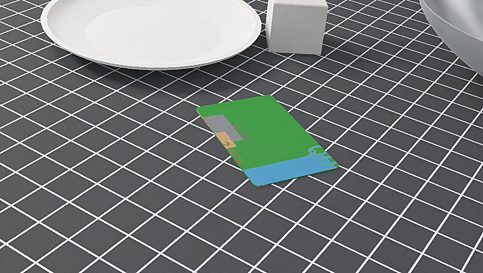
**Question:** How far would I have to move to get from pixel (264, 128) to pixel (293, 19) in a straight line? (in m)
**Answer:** 0.112

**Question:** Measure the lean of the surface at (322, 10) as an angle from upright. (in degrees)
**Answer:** 0

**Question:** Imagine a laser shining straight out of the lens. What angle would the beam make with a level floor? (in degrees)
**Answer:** 33

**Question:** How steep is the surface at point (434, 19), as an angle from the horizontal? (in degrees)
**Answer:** 68

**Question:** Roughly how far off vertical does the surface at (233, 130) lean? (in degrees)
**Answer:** 90

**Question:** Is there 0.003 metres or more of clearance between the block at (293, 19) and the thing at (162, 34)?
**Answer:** yes

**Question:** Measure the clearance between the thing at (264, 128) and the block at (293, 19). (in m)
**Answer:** 0.065

